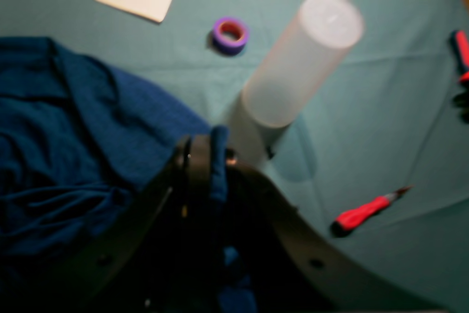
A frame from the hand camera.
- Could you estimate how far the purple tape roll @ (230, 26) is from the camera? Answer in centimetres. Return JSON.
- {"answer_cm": 35.9}
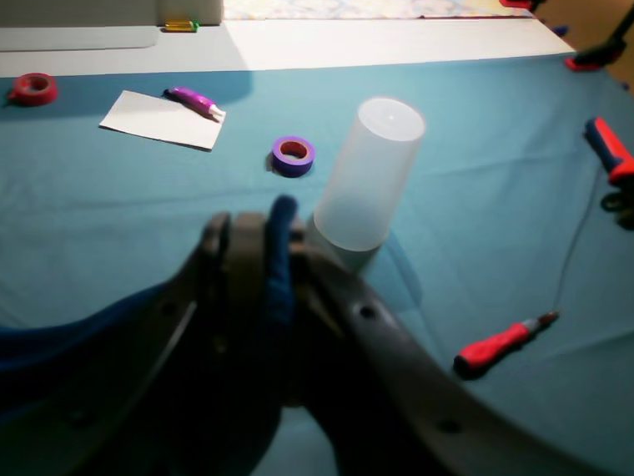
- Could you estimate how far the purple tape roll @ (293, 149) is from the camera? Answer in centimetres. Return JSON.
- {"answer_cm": 53.9}
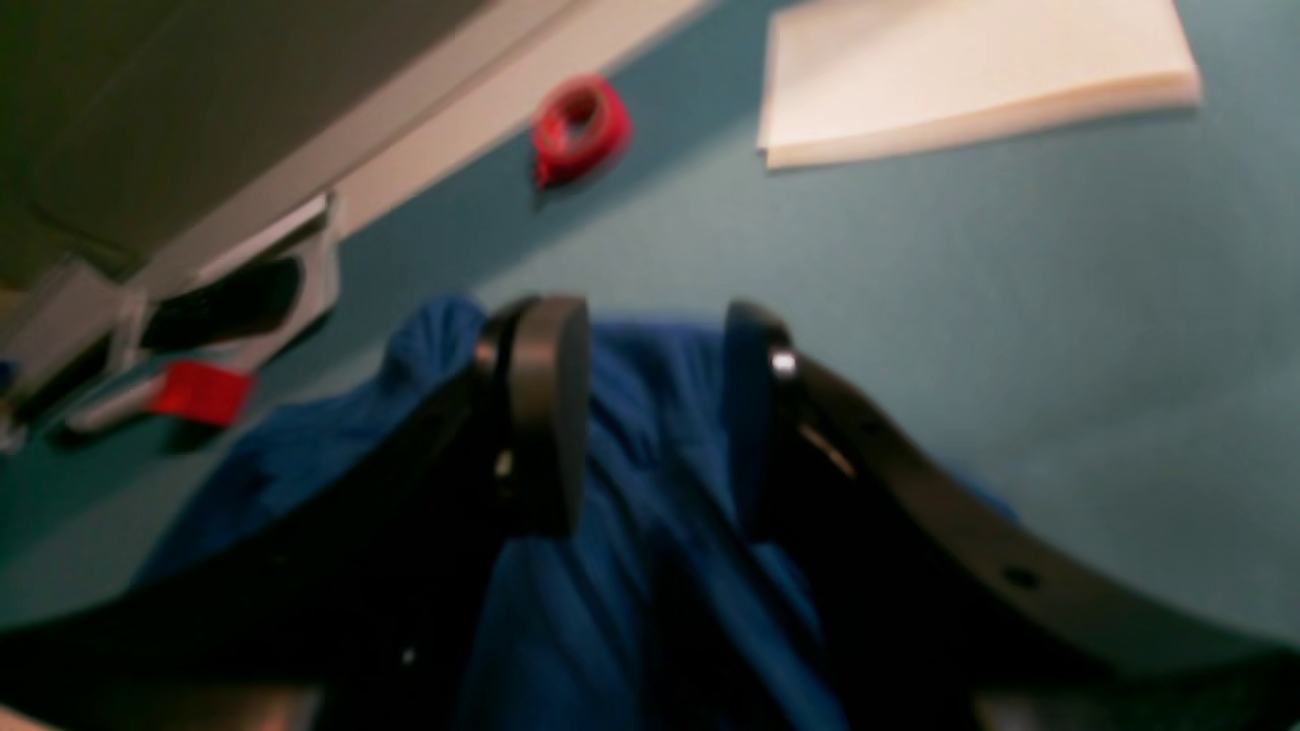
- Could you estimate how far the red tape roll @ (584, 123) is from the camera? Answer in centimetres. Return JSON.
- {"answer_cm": 26.7}
